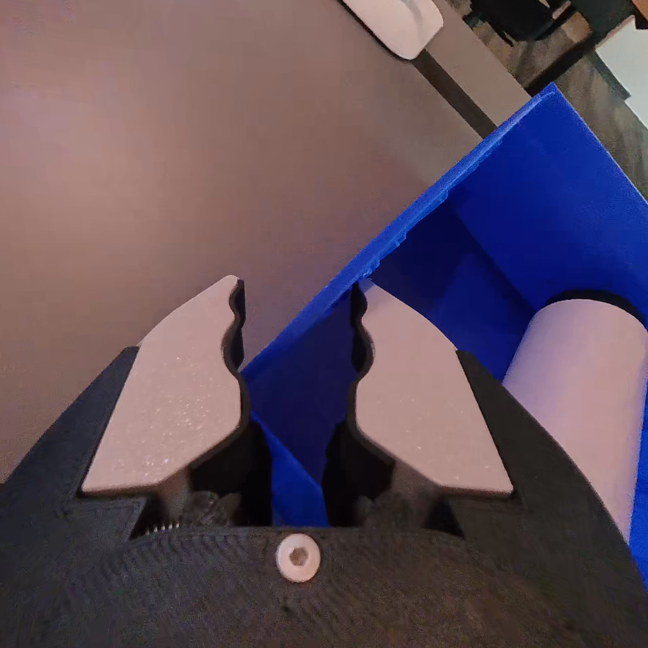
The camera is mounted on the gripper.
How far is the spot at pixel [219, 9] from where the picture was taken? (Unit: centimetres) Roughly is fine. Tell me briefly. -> From the viewpoint of this photo, the spot at pixel [219, 9] is 25 centimetres away.
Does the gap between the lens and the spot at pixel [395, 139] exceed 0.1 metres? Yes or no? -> Yes
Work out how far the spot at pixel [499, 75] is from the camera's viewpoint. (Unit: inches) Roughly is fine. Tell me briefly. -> The estimated depth of the spot at pixel [499, 75] from the camera is 19 inches.
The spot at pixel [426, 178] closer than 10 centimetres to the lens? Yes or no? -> No
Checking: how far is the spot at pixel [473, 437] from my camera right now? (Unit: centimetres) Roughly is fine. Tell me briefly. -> Looking through the camera, the spot at pixel [473, 437] is about 8 centimetres away.
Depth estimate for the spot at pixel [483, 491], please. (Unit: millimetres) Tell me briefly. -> The distance between the lens and the spot at pixel [483, 491] is 67 millimetres.
